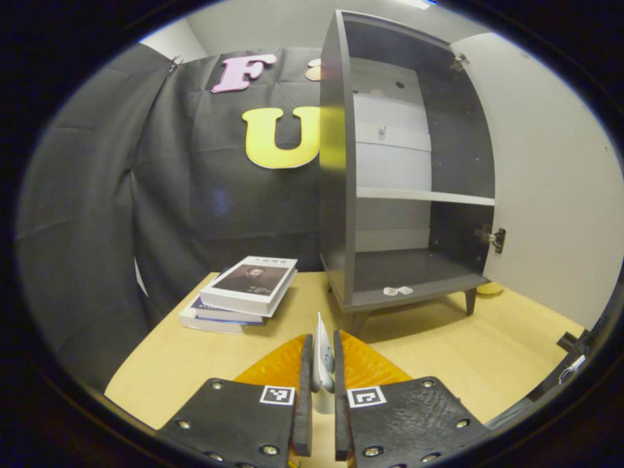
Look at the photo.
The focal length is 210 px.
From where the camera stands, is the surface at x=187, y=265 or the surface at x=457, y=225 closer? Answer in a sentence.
Pretty sure it's the surface at x=457, y=225.

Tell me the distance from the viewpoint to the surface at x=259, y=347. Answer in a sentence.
The surface at x=259, y=347 sits about 35.4cm away.

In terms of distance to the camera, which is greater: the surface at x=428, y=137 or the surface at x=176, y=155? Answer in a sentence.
The surface at x=176, y=155, it's more distant.

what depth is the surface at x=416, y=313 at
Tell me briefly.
Roughly 43.1cm from the viewpoint.

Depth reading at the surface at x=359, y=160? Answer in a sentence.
I'd say 53.1cm.

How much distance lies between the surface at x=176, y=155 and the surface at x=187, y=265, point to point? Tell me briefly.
49.3cm

